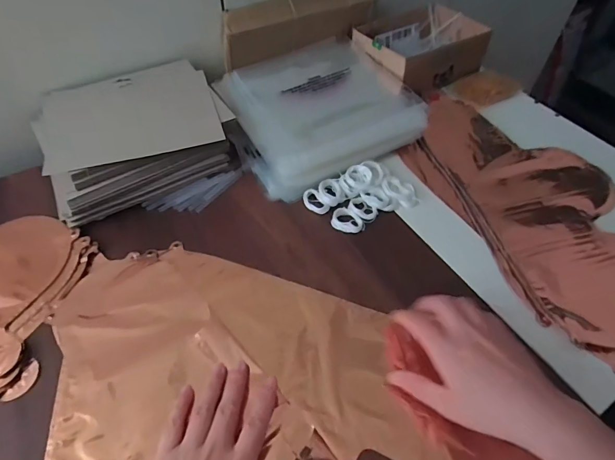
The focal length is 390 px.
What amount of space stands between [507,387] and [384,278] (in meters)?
0.160

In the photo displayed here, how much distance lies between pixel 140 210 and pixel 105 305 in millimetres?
127

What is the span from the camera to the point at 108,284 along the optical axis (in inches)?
15.81

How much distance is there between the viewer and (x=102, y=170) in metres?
0.437

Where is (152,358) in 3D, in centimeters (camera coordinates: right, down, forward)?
(-14.1, 11.7, 35.5)

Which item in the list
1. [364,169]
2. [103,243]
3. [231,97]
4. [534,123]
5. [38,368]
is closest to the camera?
[38,368]

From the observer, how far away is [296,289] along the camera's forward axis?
0.404 m

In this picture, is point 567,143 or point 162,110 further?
point 567,143

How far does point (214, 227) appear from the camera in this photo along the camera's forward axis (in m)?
0.455

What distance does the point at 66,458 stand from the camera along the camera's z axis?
1.006ft

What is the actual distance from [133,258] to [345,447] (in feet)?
0.932

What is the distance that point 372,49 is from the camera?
1.927 ft

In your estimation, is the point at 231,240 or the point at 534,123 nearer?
the point at 231,240

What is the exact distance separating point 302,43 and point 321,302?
422 millimetres

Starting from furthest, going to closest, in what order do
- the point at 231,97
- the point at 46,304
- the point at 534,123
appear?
the point at 534,123 > the point at 231,97 > the point at 46,304

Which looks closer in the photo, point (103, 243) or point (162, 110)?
point (103, 243)

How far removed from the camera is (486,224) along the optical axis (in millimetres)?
452

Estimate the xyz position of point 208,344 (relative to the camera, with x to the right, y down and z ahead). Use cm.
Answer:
(-9.3, 10.7, 36.5)

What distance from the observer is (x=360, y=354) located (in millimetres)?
358

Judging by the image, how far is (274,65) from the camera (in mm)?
580

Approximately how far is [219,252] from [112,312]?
0.119 metres

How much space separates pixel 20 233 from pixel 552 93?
76.23 inches

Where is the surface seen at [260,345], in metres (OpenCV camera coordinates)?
(-0.044, 0.108, 0.367)
